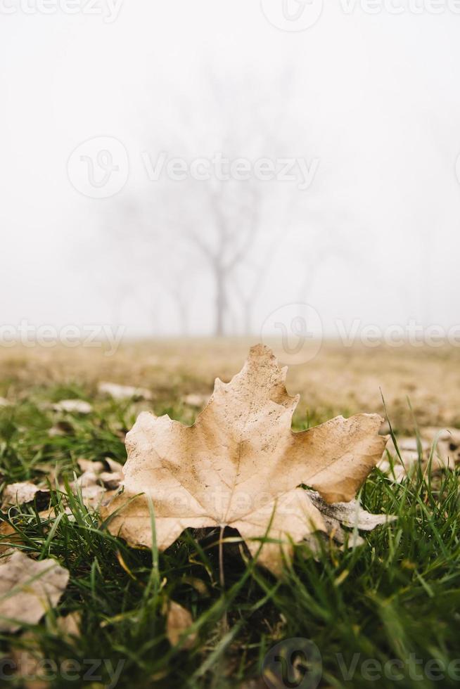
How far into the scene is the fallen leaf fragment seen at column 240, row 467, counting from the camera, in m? It's about 0.324 m away.
